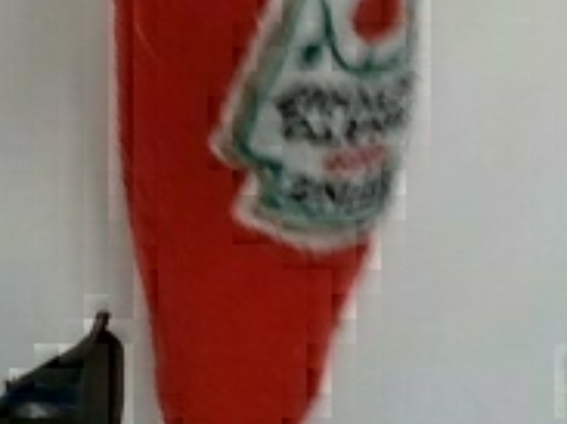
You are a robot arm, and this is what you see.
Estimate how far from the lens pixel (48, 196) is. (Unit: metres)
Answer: Around 0.231m
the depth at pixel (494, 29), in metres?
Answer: Around 0.224m
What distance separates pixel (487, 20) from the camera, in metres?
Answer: Around 0.223m
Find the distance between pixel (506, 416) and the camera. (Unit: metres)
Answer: Around 0.232m
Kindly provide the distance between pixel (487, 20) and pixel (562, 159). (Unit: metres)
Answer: Around 0.036m
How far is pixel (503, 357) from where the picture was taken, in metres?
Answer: Around 0.232m
